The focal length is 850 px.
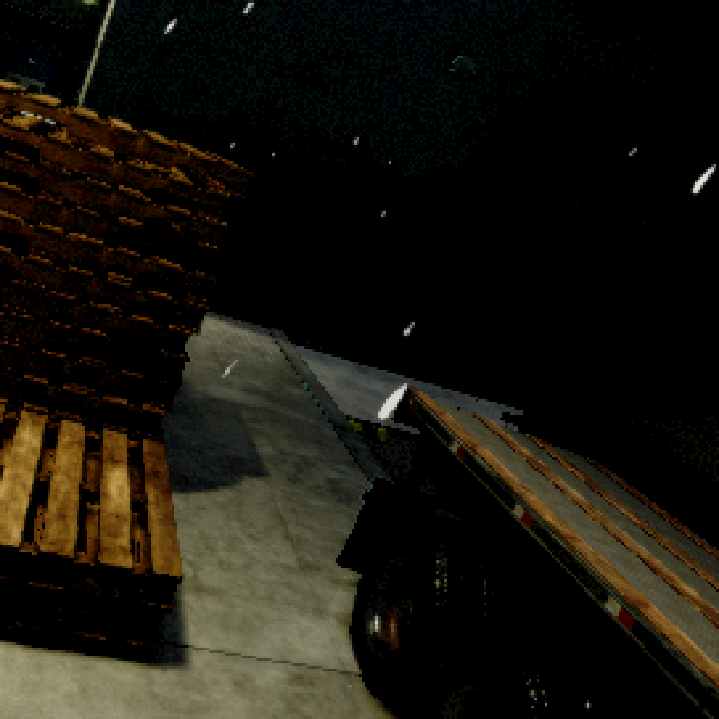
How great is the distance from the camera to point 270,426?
9.71m

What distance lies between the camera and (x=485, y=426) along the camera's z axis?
7.07 metres

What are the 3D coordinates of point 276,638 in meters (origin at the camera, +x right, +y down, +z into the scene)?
(-0.54, 1.74, 5.59)

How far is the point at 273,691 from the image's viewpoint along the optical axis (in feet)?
16.7

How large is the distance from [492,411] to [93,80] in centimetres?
905

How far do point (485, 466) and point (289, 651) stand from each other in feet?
5.55

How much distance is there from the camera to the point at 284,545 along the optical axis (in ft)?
22.7

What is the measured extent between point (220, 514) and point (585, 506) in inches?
115

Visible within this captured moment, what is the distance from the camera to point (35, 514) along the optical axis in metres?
5.31

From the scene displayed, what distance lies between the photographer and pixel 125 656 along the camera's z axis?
4844mm

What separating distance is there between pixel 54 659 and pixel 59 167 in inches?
126

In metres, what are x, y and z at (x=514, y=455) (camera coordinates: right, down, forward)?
(1.15, 0.68, 6.44)

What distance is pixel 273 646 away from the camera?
5.49 meters

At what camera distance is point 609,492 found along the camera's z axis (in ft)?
21.8

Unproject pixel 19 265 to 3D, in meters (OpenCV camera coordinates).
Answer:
(-2.43, -0.70, 5.98)

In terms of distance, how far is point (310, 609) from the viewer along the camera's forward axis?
20.0 feet
